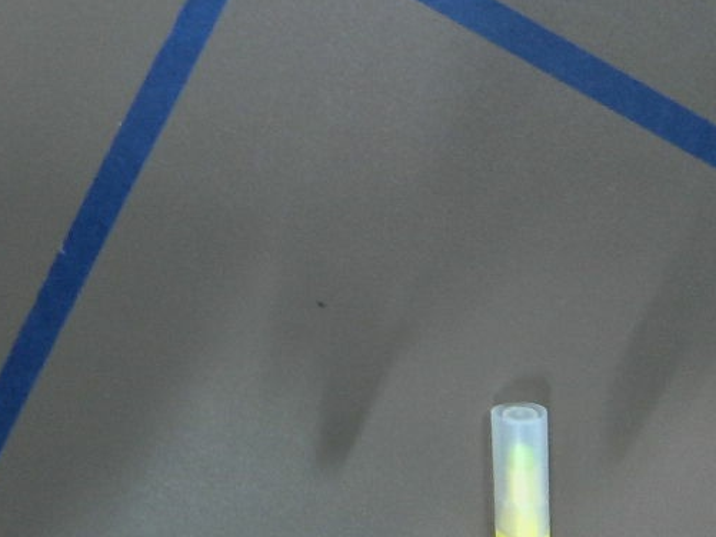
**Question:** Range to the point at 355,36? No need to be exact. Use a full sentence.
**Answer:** From the viewpoint of this photo, the point at 355,36 is 178 millimetres away.

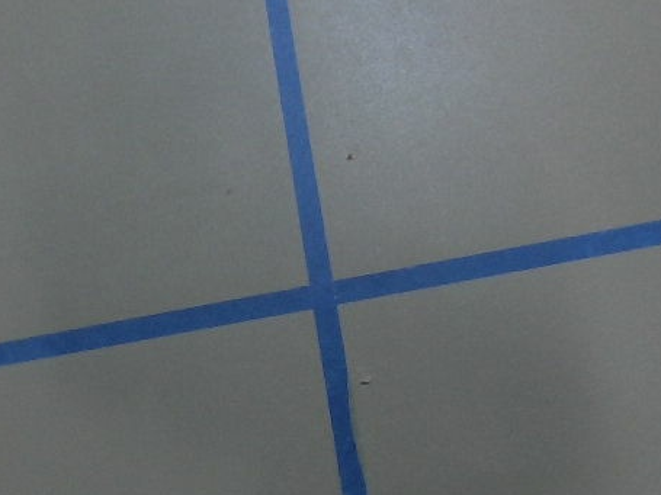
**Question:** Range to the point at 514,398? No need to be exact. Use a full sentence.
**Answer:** From the viewpoint of this photo, the point at 514,398 is 275 millimetres away.

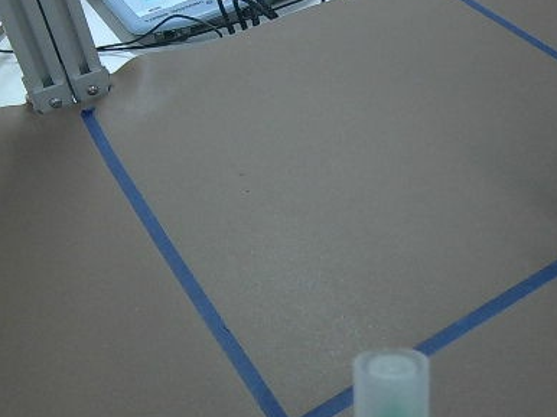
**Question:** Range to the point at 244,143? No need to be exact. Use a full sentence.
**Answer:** From the viewpoint of this photo, the point at 244,143 is 554 millimetres away.

